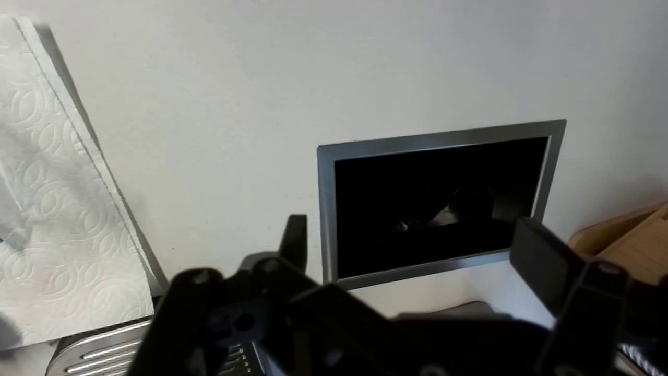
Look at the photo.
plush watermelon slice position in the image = Plush watermelon slice not found.
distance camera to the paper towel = 34.1 cm.
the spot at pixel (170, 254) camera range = 39.0 cm.
